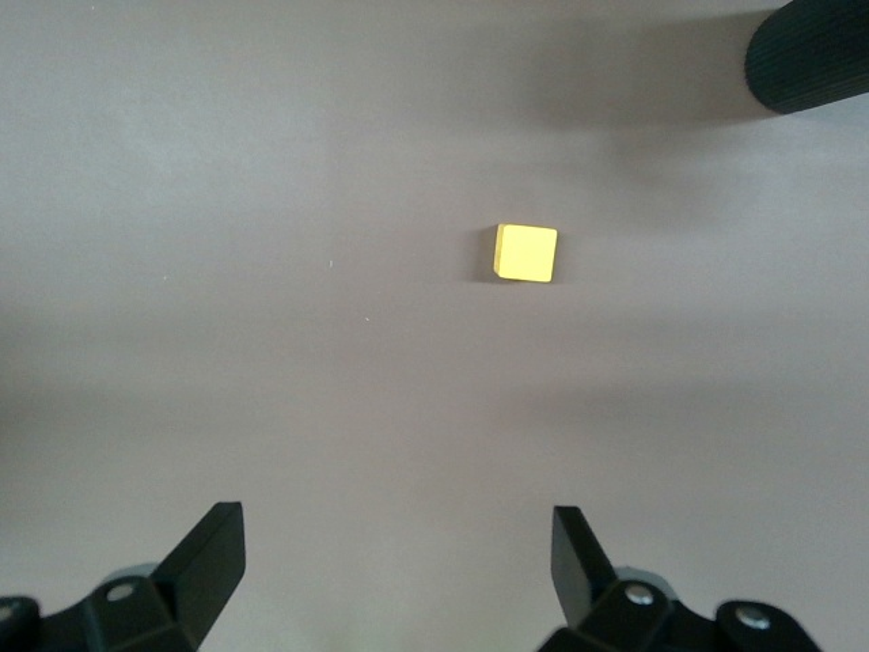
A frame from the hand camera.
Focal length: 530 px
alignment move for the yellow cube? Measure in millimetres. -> right: 93 mm, up: 96 mm
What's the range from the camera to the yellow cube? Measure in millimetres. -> around 489 mm
